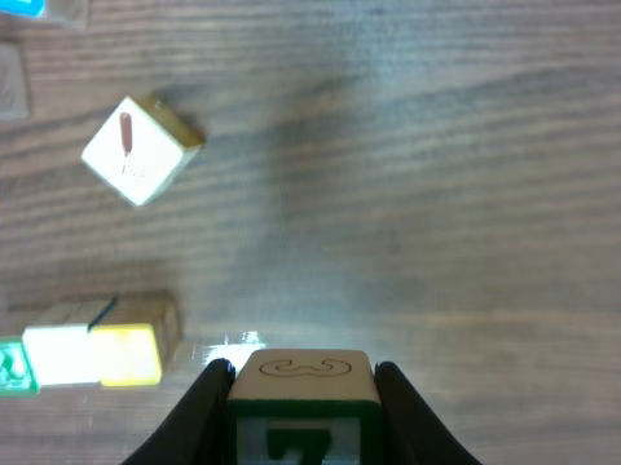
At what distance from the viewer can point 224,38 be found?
0.586 ft

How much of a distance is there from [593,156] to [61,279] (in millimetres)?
267

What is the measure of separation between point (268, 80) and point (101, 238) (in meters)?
0.113

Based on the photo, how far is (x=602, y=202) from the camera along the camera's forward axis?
196 mm

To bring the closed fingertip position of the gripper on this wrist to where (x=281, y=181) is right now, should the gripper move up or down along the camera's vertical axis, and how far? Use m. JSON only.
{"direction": "up", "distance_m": 0.058}

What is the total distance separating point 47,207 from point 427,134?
0.606 feet

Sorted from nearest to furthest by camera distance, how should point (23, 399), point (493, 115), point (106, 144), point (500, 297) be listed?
point (106, 144), point (493, 115), point (500, 297), point (23, 399)

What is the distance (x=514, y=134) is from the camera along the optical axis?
187 mm

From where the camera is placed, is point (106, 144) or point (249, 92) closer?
point (106, 144)

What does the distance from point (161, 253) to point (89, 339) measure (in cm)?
5.0

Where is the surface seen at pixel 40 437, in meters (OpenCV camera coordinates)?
(-0.161, 0.123, 0.251)

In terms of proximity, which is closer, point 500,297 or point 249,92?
point 249,92

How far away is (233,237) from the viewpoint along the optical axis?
0.680 feet

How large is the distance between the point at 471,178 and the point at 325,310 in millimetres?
97

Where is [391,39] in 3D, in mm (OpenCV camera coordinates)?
(34, -82, 177)

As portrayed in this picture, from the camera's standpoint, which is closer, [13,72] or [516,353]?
[13,72]

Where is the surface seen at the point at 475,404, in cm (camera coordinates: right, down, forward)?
(9.3, 9.8, 23.5)

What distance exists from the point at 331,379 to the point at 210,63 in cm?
15.1

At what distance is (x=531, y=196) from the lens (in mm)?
196

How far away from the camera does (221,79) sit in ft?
0.603

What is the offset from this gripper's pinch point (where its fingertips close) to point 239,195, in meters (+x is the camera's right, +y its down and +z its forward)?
(-0.035, -0.052, 0.105)

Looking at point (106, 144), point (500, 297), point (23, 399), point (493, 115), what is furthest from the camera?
point (23, 399)

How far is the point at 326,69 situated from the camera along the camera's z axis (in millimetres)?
181

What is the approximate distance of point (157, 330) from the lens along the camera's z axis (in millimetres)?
196

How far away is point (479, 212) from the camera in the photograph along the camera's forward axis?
19.9 cm

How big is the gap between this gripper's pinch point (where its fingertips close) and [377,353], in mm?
139

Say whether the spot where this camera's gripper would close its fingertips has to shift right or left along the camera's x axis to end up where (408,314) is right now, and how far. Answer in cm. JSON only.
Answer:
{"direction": "right", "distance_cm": 5.0}
